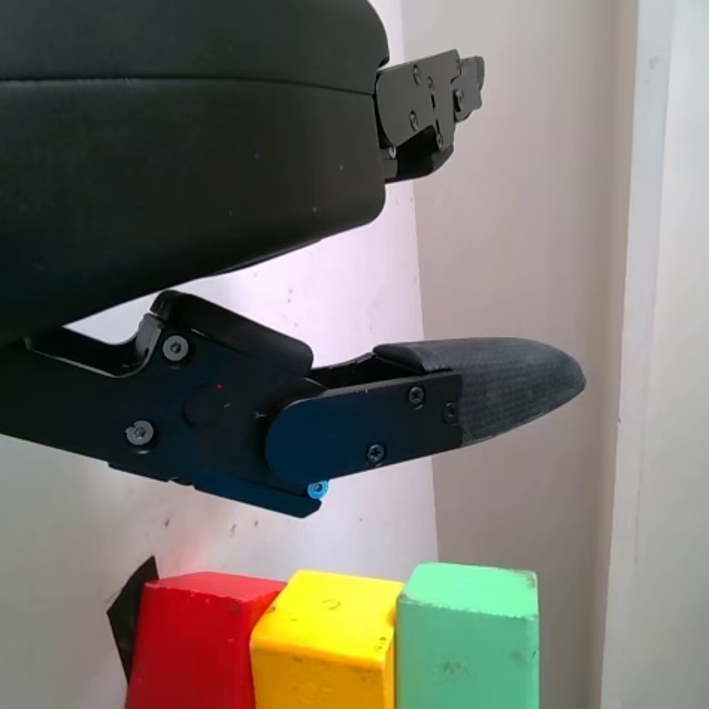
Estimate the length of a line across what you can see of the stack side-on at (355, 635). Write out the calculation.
Real size ≈ 13.4 cm
Endpoints: (136, 635), (538, 635)
Size in pixels = 538 - 136 = 402 px
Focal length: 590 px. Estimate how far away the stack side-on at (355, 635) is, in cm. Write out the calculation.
Depth = focal length · real size / size in pixels = 590 · 13.4 / 402 = 19.7 cm
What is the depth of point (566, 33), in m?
0.49
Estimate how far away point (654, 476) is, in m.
0.72
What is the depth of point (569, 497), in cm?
61.0
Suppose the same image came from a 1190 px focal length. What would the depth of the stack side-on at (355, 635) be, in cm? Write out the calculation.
Depth = focal length · real size / size in pixels = 1190 · 13.4 / 402 = 39.7 cm
